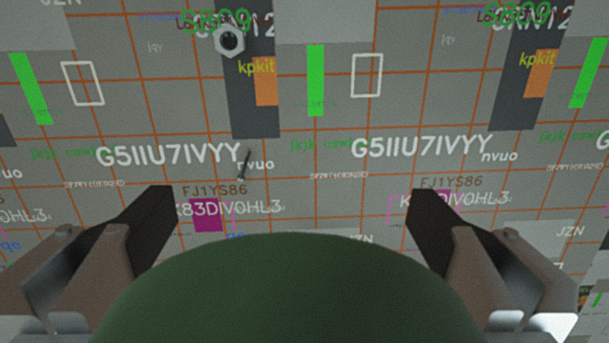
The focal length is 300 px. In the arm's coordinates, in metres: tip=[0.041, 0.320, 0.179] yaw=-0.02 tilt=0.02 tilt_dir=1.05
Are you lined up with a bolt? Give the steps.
Bolt: at (244, 168)
Going straight down, the gripper lands at: (293, 141)
Gap right in the picture ≈ -0.035 m
Gap up in the picture ≈ -0.020 m
Picture right, in the arm's axes = (cos(yaw), sin(yaw)) = (cos(-0.02), sin(-0.02)) = (1.000, -0.020)
Picture up, in the arm's axes = (-sin(yaw), cos(yaw)) = (0.020, 1.000)
Move = gap right × picture right + gap up × picture up = -0.035 × (1.000, -0.020) + (-0.020) × (0.020, 1.000) = (-0.035, -0.019) m
New position = tip + move = (0.041, 0.320) + (-0.035, -0.019) = (0.006, 0.301) m
Distance to move = √((-0.035)² + (-0.019)²) = 0.040 m
Lined up (within 0.02 m)? 0.040 ≥ 0.02, so no
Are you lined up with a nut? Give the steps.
Nut: at (221, 45)
Going straight down, the gripper lands at: (293, 141)
Gap right in the picture ≈ -0.042 m
Gap up in the picture ≈ 0.060 m
Picture right, in the arm's axes = (cos(yaw), sin(yaw)) = (cos(-0.02), sin(-0.02)) = (1.000, -0.020)
Picture up, in the arm's axes = (-sin(yaw), cos(yaw)) = (0.020, 1.000)
Move = gap right × picture right + gap up × picture up = -0.042 × (1.000, -0.020) + 0.060 × (0.020, 1.000) = (-0.041, 0.061) m
New position = tip + move = (0.041, 0.320) + (-0.041, 0.061) = (0.000, 0.381) m
Distance to move = √((-0.041)² + 0.061²) = 0.073 m
Lined up (within 0.02 m)? 0.073 ≥ 0.02, so no
